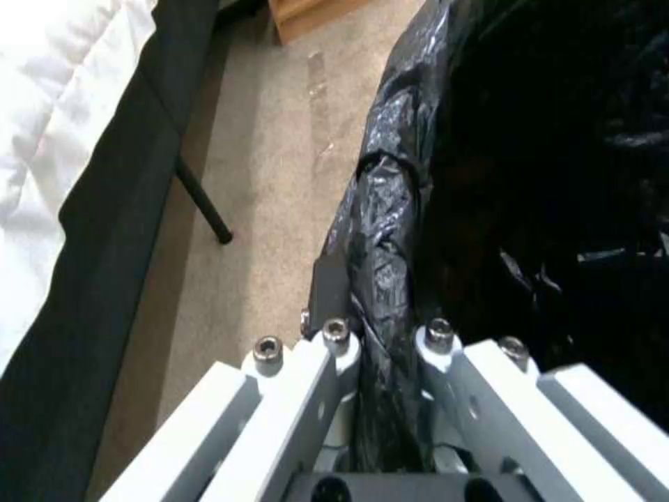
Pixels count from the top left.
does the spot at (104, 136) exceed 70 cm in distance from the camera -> No.
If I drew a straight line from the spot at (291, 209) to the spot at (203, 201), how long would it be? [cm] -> 17.0
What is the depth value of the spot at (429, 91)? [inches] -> 4.6
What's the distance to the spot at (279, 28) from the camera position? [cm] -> 110.2
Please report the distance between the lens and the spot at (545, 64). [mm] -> 148
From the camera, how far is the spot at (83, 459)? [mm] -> 294
